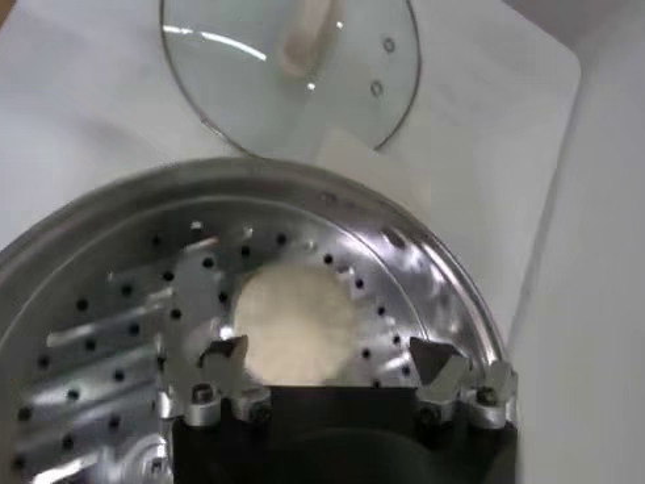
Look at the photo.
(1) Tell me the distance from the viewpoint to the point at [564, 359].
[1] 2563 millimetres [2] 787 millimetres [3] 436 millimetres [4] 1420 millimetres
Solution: 3
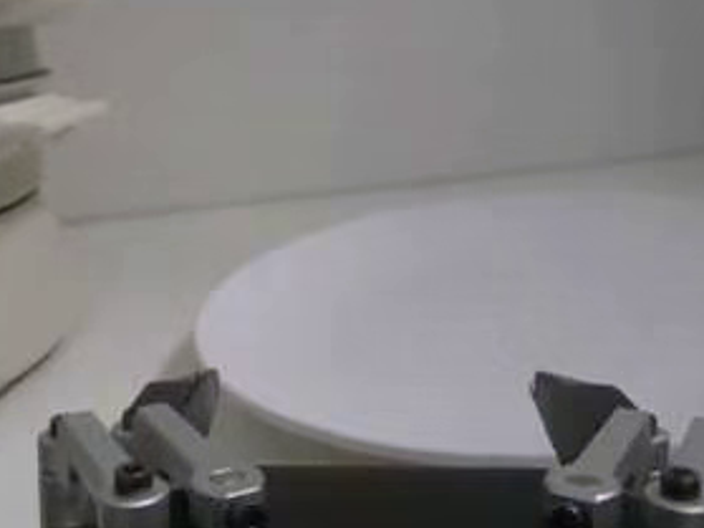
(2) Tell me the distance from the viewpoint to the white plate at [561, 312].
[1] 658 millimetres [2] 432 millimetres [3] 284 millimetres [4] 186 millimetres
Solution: 2
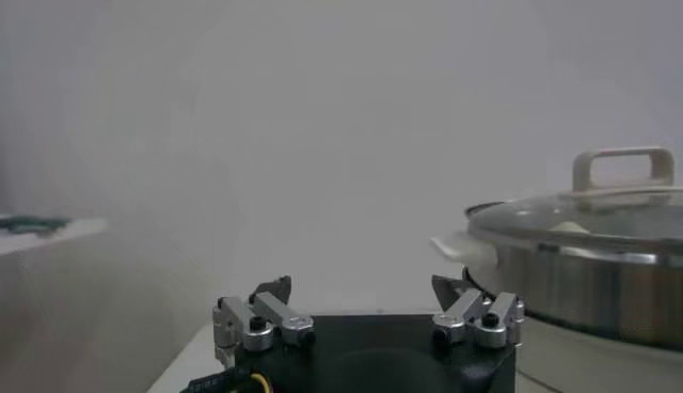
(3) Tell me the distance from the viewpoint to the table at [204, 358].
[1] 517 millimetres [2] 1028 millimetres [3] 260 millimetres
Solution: 1
